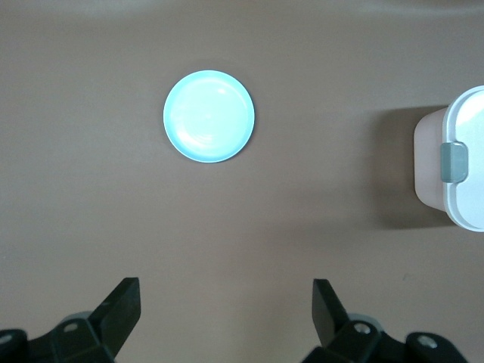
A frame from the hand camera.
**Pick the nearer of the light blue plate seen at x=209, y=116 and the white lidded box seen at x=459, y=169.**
white lidded box

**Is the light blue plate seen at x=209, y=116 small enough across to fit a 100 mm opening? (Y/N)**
N

